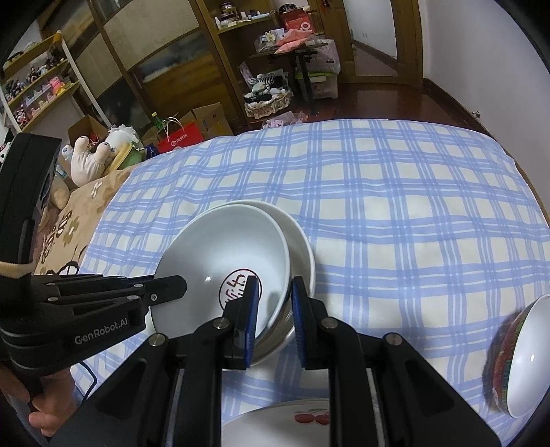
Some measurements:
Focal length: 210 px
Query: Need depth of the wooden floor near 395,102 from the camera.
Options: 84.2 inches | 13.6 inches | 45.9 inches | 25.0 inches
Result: 45.9 inches
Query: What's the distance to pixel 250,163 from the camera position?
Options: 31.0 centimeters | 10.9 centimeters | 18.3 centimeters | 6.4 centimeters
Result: 31.0 centimeters
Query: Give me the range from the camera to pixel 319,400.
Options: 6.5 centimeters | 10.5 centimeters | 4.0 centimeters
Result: 10.5 centimeters
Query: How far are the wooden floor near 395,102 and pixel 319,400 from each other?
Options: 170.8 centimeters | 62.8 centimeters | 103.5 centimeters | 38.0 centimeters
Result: 170.8 centimeters
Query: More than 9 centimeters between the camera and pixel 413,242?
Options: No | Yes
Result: Yes
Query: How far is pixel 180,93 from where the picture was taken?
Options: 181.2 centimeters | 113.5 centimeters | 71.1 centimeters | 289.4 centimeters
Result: 113.5 centimeters
